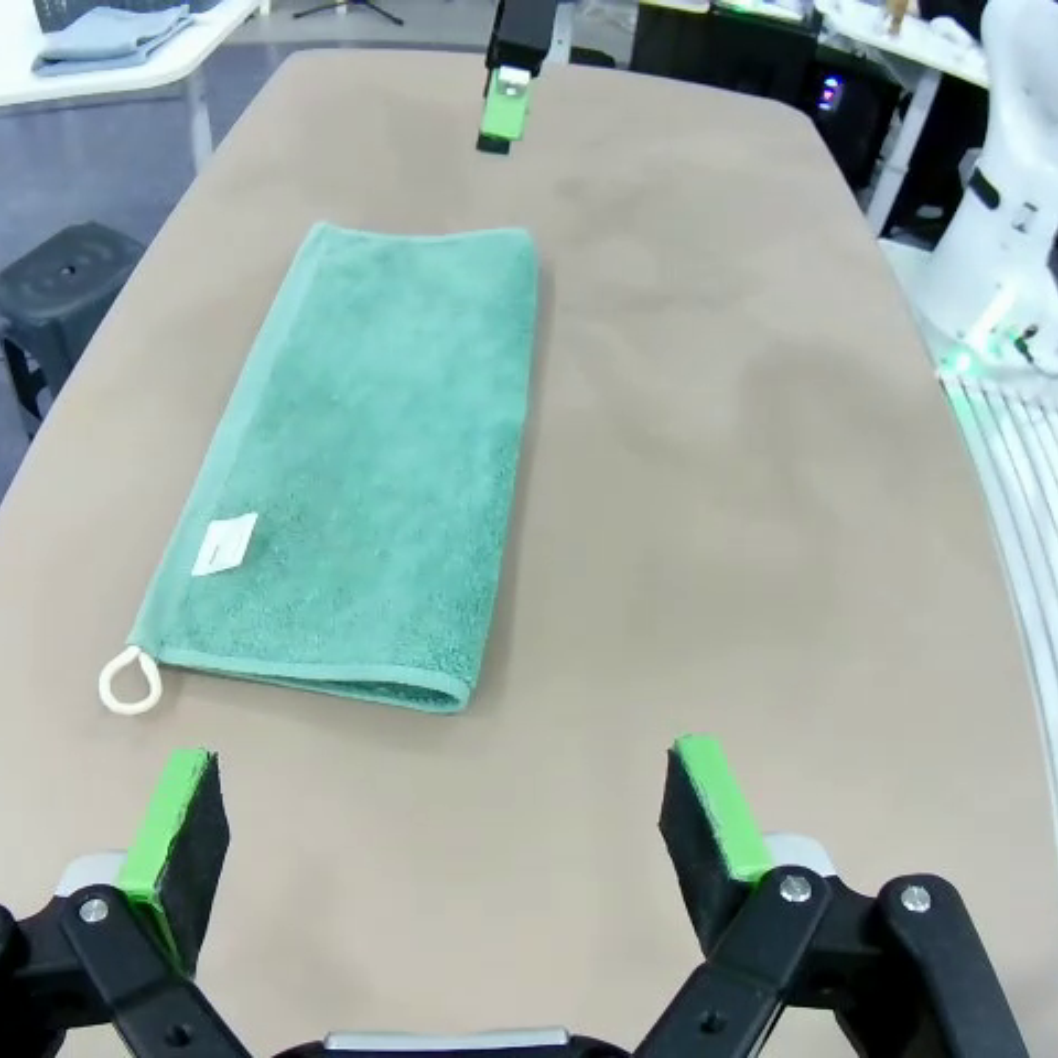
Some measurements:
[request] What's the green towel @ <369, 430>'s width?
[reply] 17 centimeters
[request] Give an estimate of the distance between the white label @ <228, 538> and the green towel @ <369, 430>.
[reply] 10 centimeters
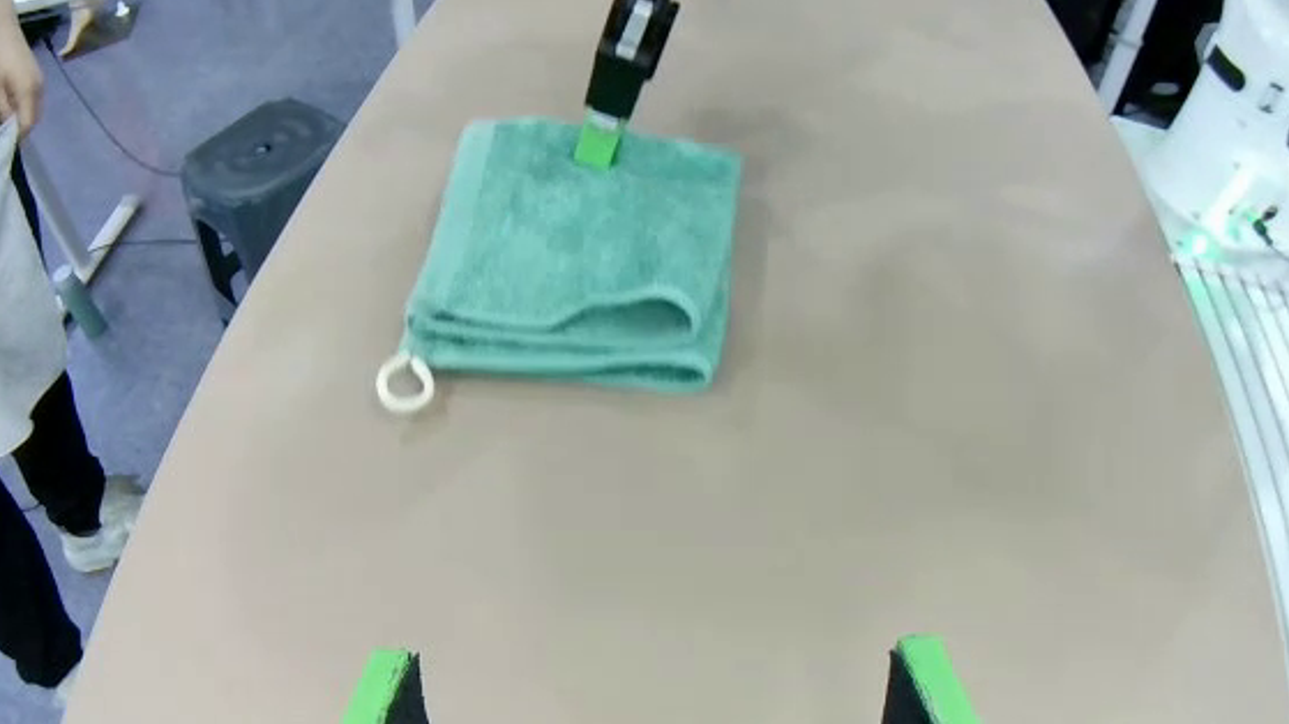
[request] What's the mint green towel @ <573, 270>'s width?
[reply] 16 centimeters
